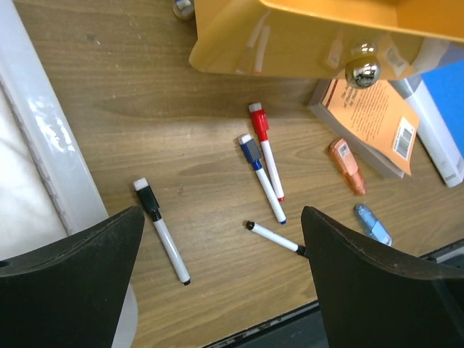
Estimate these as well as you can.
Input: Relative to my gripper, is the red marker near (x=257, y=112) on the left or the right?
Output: right
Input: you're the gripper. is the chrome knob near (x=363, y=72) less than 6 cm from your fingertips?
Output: nope
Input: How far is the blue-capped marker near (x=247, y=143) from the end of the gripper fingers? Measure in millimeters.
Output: 161
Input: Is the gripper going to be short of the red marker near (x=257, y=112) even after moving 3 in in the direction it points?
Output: yep
